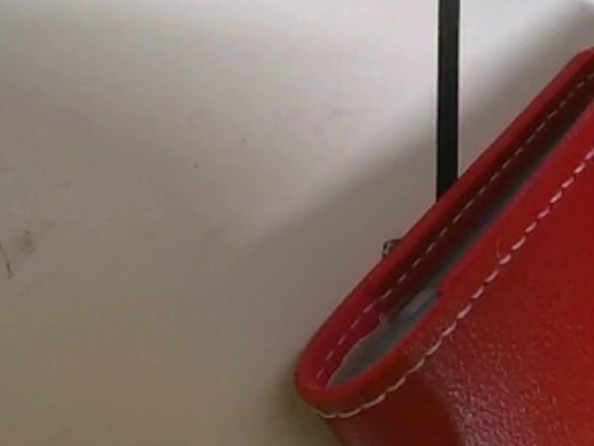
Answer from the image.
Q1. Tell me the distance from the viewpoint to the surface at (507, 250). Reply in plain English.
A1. From where the picture was taken, the surface at (507, 250) is about 9.7 cm away.

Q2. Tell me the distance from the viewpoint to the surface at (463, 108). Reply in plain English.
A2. From where the picture was taken, the surface at (463, 108) is about 11.3 cm away.

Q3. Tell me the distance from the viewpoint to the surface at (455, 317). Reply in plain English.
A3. From where the picture was taken, the surface at (455, 317) is about 9.2 cm away.

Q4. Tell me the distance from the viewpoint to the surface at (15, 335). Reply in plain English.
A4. From where the picture was taken, the surface at (15, 335) is about 8.4 cm away.

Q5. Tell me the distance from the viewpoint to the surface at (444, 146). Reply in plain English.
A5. From where the picture was taken, the surface at (444, 146) is about 11.2 cm away.

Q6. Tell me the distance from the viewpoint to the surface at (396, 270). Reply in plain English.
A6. From where the picture was taken, the surface at (396, 270) is about 10.3 cm away.

